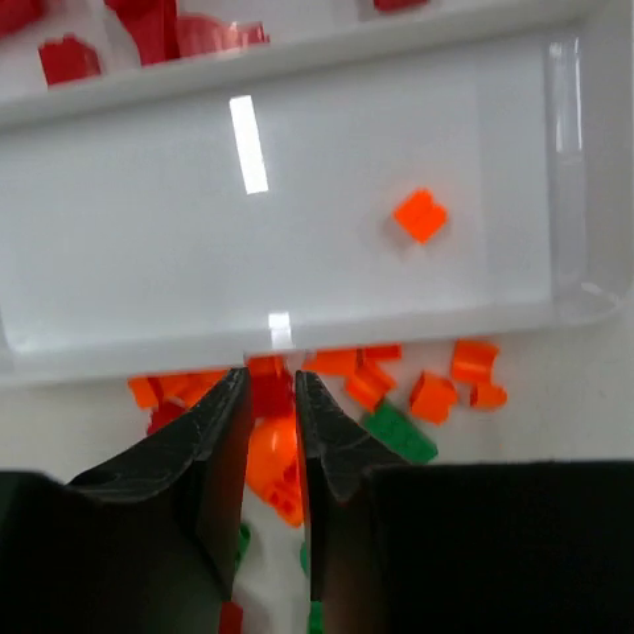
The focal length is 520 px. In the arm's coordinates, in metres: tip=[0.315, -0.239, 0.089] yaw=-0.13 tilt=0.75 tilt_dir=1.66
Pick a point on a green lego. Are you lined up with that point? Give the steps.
Green lego: at (388, 425)
Where the gripper would land if lowered vertically: (294, 351)
Error right in the picture ≈ 0.034 m
Error up in the picture ≈ -0.038 m
Picture right, in the arm's axes = (cos(yaw), sin(yaw)) = (cos(-0.13), sin(-0.13)) = (0.992, -0.130)
Picture up, in the arm's axes = (-sin(yaw), cos(yaw)) = (0.130, 0.992)
Move = error right × picture right + error up × picture up = 0.034 × (0.992, -0.130) + (-0.038) × (0.130, 0.992) = (0.029, -0.042) m
New position = tip + move = (0.315, -0.239) + (0.029, -0.042) = (0.344, -0.281) m
Length of the move = √(0.029² + (-0.042)²) = 0.051 m
Lined up (within 0.02 m)? 0.051 ≥ 0.02, so no
